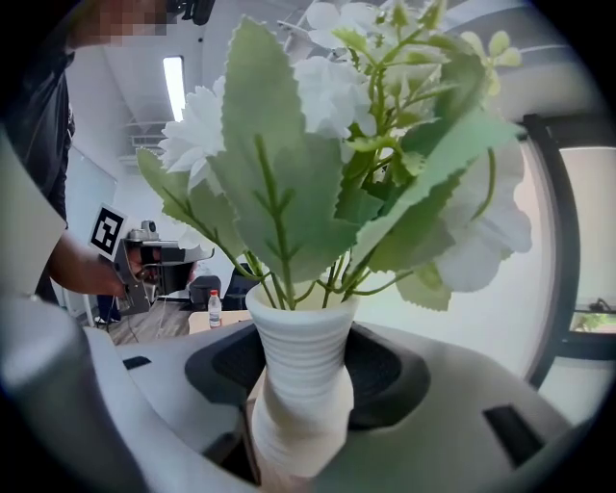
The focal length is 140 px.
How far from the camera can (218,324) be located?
24.38 inches

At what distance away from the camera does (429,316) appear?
23.26 inches

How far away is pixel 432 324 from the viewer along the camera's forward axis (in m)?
0.568

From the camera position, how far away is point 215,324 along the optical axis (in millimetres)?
613

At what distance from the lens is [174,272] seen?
0.193 meters

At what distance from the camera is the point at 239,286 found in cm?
165.8

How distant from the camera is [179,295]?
2.133 metres
